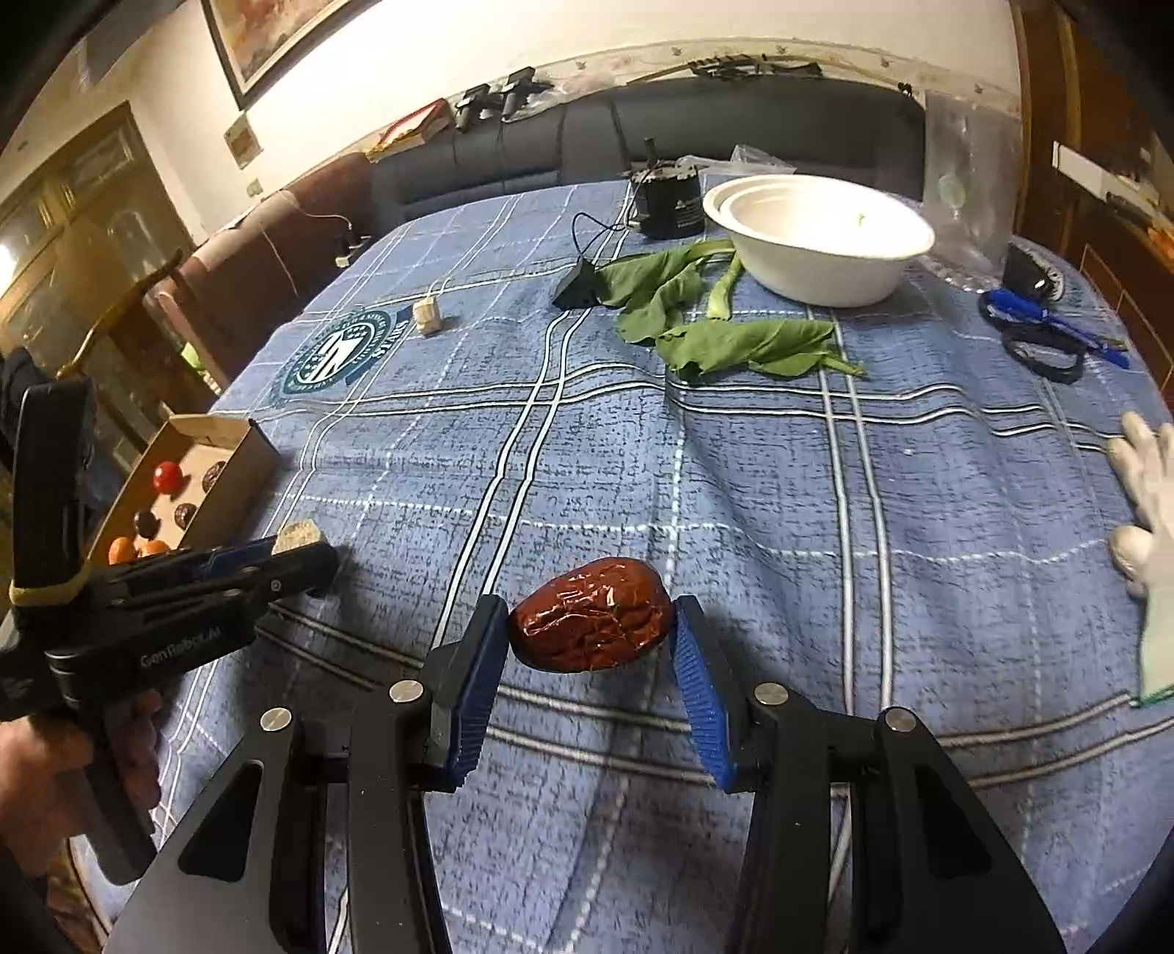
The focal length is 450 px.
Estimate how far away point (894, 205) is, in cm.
20.3
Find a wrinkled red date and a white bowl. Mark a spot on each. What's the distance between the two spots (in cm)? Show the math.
Wrinkled red date: at (601, 614), depth: about 10.9 cm
White bowl: at (853, 240), depth: about 23.6 cm
Offset across the image: about 27.3 cm
Depth offset = 23.6 - 10.9 = 12.7 cm
Distance = sqrt(offset across the image^2 + depth offset^2) = sqrt(27.3^2 + 12.7^2) = 30.1 cm
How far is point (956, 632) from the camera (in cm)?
10.9
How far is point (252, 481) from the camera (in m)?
0.24
